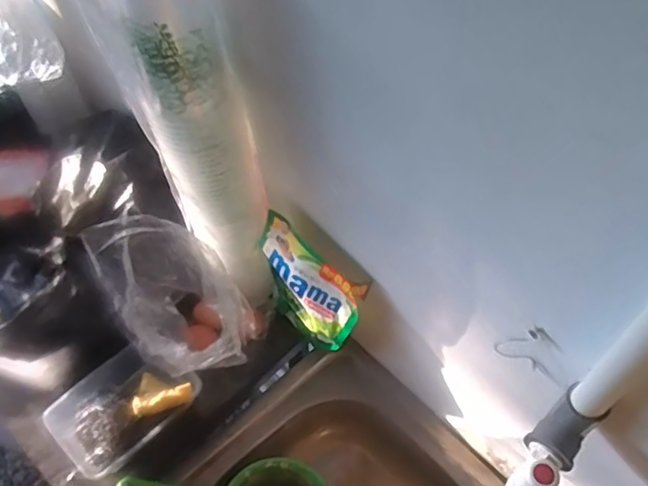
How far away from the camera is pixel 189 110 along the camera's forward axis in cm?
53.7

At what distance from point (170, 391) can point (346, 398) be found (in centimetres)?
25.0

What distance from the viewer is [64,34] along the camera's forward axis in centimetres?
93.2

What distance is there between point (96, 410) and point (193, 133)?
360 mm

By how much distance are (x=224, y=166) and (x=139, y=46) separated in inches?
5.87

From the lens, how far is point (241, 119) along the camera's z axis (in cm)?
58.6

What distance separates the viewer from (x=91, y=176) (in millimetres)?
811

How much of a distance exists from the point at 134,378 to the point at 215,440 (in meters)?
0.138

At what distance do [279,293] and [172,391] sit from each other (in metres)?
0.200

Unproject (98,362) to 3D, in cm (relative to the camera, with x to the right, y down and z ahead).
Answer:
(-30.3, 16.0, 76.6)

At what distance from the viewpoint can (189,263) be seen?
26.95 inches

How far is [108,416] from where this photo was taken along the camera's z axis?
27.10 inches

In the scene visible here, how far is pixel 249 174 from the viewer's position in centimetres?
63.7

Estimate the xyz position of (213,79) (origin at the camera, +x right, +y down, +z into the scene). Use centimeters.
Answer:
(-9.9, -14.5, 52.8)

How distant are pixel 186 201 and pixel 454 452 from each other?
469 millimetres

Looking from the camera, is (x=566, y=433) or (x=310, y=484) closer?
(x=566, y=433)

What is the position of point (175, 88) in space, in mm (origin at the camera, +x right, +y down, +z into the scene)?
(-131, -135, 520)

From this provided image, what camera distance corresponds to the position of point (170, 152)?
589 millimetres

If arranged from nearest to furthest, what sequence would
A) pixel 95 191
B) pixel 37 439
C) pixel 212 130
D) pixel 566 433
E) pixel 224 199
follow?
1. pixel 566 433
2. pixel 212 130
3. pixel 224 199
4. pixel 37 439
5. pixel 95 191

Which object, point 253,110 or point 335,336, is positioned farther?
point 335,336

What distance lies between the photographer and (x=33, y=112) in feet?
3.455

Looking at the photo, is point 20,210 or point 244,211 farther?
point 20,210

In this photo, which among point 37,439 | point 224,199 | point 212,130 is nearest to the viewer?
point 212,130
